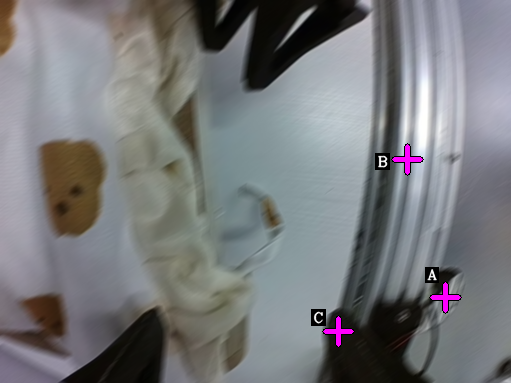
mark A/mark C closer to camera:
mark C
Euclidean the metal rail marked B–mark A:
20.1 cm
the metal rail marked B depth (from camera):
25.7 cm
